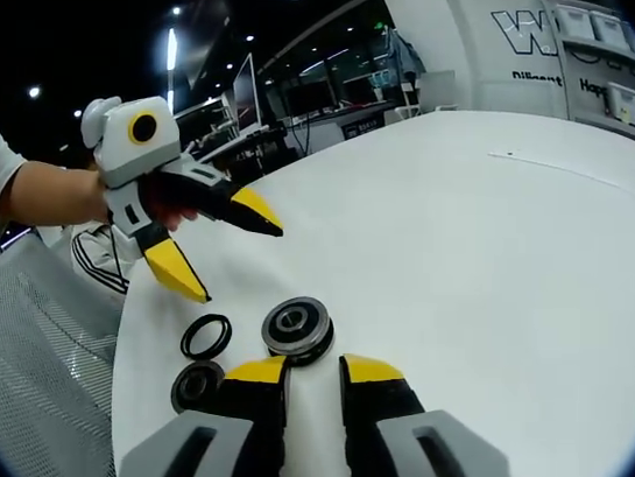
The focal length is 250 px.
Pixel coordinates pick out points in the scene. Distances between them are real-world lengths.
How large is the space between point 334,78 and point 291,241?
13.023 ft

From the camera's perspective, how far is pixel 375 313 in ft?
0.483

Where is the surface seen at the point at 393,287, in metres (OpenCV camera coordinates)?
(0.052, 0.033, 0.161)

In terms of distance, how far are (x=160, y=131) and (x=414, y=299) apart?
232 millimetres

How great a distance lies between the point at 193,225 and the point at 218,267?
0.233 metres

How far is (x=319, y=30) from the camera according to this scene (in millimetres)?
2857

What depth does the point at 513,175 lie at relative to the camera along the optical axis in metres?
0.240

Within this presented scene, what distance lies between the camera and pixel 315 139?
6.620ft

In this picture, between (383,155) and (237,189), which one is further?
(383,155)

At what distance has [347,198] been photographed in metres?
0.318

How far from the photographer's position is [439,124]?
619mm

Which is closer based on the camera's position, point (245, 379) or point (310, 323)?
point (245, 379)

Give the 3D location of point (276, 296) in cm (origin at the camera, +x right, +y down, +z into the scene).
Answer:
(-3.2, 4.6, 19.1)

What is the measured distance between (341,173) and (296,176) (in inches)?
4.57

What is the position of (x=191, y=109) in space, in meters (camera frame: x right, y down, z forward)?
(-2.369, -2.489, 3.794)

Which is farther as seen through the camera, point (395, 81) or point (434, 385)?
point (395, 81)

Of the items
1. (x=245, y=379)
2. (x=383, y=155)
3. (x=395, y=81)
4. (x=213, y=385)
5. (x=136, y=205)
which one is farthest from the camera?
(x=395, y=81)

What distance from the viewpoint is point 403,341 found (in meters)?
0.123

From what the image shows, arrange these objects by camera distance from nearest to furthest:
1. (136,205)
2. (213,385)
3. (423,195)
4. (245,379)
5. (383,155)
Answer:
(245,379)
(213,385)
(136,205)
(423,195)
(383,155)

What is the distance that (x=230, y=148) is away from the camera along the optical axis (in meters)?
0.655

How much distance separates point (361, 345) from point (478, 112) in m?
1.006

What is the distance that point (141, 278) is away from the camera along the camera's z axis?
1.035ft

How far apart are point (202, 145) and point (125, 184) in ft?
11.300
